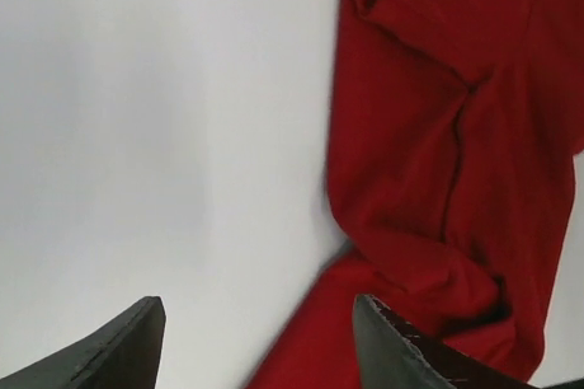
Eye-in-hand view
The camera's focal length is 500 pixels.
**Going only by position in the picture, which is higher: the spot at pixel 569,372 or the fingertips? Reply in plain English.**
In the picture, the fingertips appear higher than the spot at pixel 569,372.

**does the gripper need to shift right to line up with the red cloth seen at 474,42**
Yes

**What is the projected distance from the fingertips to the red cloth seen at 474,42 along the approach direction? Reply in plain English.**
The approach-axis offset between the TCP and the red cloth seen at 474,42 is 8.8 in.

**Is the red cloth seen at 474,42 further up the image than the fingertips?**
Yes.

